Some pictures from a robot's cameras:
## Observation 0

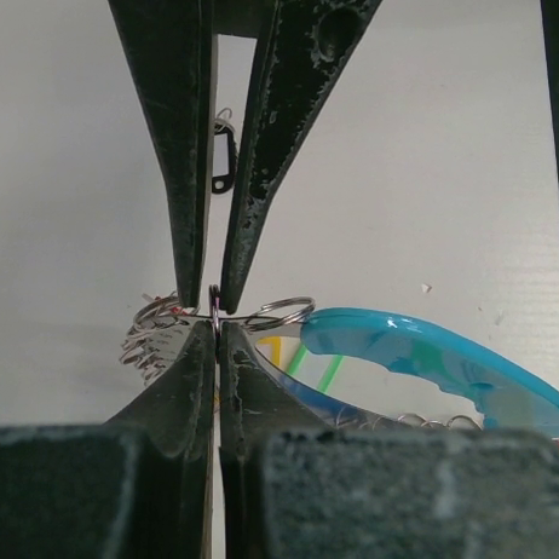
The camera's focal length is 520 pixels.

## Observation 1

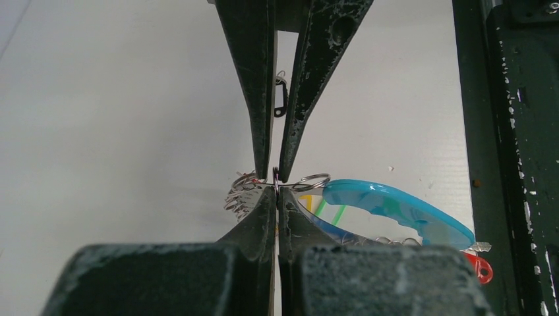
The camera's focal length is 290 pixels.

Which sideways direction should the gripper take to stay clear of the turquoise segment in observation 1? Left.
